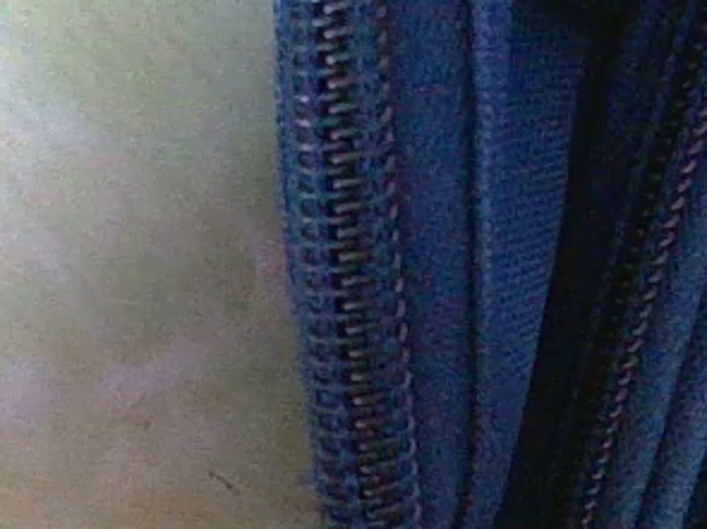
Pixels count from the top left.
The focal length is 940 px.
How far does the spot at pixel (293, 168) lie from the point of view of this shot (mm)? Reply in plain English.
Along the camera's viewing axis, the spot at pixel (293, 168) is 68mm out.

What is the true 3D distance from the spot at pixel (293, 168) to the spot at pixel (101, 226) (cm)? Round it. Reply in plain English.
The distance from the spot at pixel (293, 168) to the spot at pixel (101, 226) is 3cm.

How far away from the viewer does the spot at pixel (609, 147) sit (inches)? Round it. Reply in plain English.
Relative to the camera, the spot at pixel (609, 147) sits at a depth of 4in.

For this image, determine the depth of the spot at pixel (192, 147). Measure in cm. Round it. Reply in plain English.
Looking through the camera, the spot at pixel (192, 147) is about 9cm away.

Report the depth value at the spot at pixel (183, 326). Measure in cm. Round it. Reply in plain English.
The spot at pixel (183, 326) has a depth from the camera of 10cm.

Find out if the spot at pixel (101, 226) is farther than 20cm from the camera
No.

